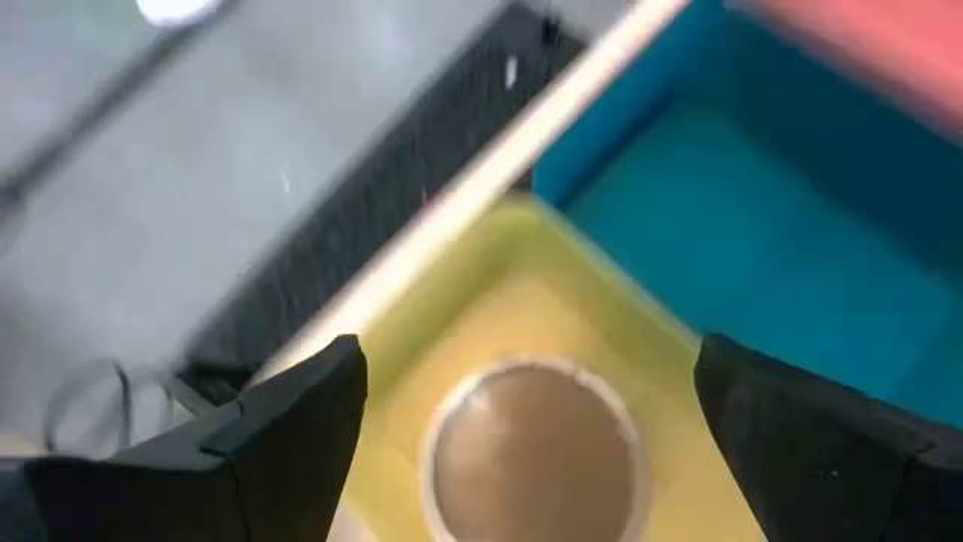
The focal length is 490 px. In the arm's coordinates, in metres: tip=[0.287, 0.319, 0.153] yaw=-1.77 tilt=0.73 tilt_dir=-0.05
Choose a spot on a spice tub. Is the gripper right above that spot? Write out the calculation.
Spice tub: pixel (537, 450)
Spot straight below the gripper: (534, 376)
Offset right in the image ~ 0.001 m
Offset up in the image ~ -0.018 m
Image right, in the arm's axes = (cos(yaw), sin(yaw)) = (cos(-1.77), sin(-1.77)) = (-0.198, -0.980)
Image up, in the arm's axes = (-sin(yaw), cos(yaw)) = (0.980, -0.198)
Move = offset right * image right + offset up * image up = 0.001 * (-0.198, -0.980) + (-0.018) * (0.980, -0.198) = (-0.018, 0.003) m
Goal = tip + move = (0.287, 0.319) + (-0.018, 0.003) = (0.269, 0.322) m
Distance to move = sqrt((-0.018)**2 + 0.003**2) = 0.018 m
Lined up (within 0.02 m)? 0.018 < 0.02, so yes
